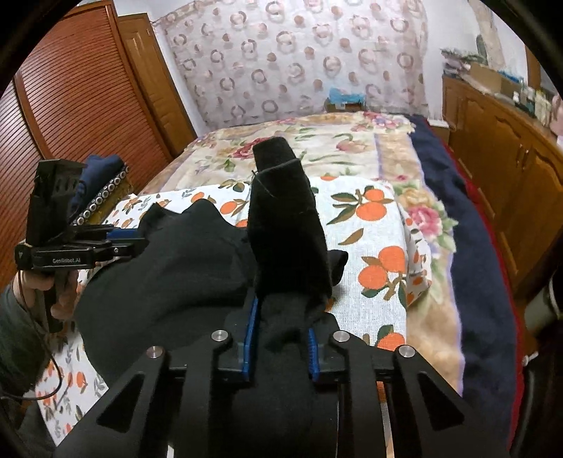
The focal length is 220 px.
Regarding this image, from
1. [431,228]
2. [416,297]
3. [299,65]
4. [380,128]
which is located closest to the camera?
[416,297]

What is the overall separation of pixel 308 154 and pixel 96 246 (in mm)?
858

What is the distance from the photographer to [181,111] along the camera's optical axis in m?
1.621

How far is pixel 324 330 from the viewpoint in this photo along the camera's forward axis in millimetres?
88

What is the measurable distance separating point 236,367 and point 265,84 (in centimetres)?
198.7

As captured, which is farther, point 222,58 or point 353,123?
point 222,58

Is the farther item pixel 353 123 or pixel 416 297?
pixel 353 123

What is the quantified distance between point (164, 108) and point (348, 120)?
1.471 m

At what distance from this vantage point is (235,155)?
102.1 cm

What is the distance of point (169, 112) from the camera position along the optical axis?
1475mm

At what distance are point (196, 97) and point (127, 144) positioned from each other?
1.156 meters

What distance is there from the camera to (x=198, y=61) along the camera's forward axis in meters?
1.369

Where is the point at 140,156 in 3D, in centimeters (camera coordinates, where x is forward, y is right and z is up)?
(100.7, -80.6, 47.8)

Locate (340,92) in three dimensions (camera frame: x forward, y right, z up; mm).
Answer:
(1436, 480, 1186)

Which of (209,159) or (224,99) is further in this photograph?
(224,99)

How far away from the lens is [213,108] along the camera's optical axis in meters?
1.765

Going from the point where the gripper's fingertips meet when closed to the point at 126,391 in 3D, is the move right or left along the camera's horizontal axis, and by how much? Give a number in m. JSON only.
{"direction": "left", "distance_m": 0.051}

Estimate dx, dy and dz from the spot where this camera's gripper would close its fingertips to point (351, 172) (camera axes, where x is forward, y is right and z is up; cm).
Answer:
(61.6, 25.4, 27.9)

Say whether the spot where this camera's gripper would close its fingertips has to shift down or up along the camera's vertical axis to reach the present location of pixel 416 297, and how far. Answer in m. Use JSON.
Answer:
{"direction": "down", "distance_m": 0.079}

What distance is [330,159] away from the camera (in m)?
0.825

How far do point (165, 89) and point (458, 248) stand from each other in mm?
2180

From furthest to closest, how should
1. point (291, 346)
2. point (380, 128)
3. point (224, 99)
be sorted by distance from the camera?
1. point (224, 99)
2. point (380, 128)
3. point (291, 346)

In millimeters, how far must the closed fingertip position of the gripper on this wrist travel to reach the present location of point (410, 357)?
81

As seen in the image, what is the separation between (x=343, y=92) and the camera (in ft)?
4.698

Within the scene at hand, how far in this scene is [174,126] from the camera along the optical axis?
1.563 metres

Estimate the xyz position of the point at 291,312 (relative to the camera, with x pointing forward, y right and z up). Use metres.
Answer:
(0.099, 0.005, -0.034)

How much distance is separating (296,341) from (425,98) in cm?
197.3
